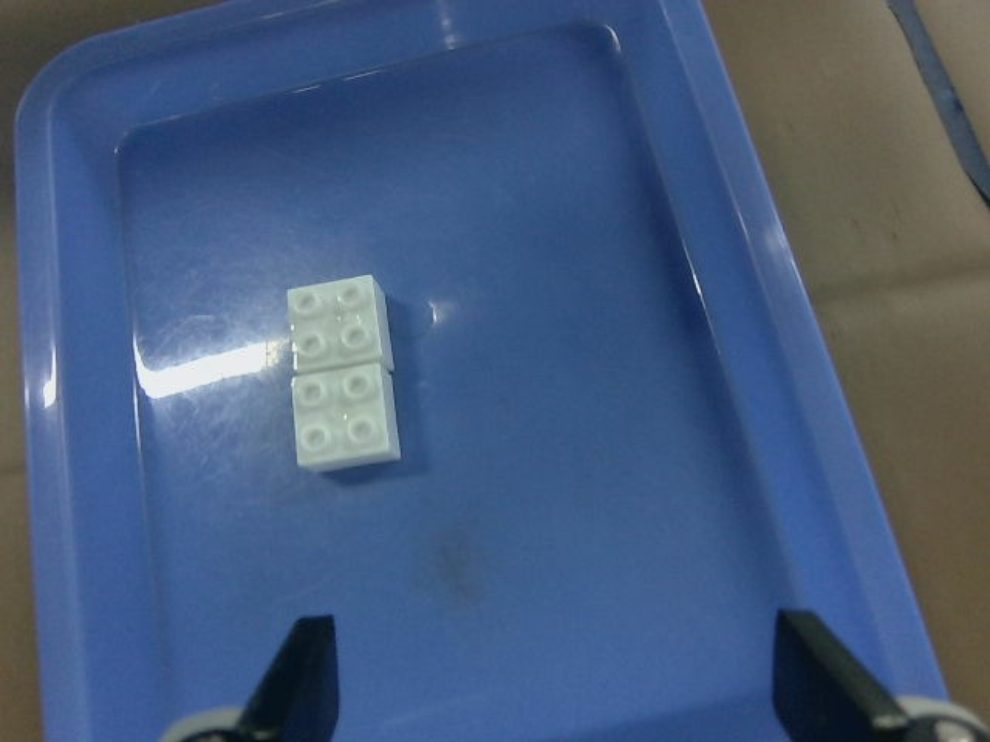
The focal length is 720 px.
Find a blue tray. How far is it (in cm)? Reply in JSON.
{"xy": [630, 475], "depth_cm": 25.3}
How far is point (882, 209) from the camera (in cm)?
27.3
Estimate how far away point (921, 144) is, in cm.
27.8
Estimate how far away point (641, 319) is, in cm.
26.7
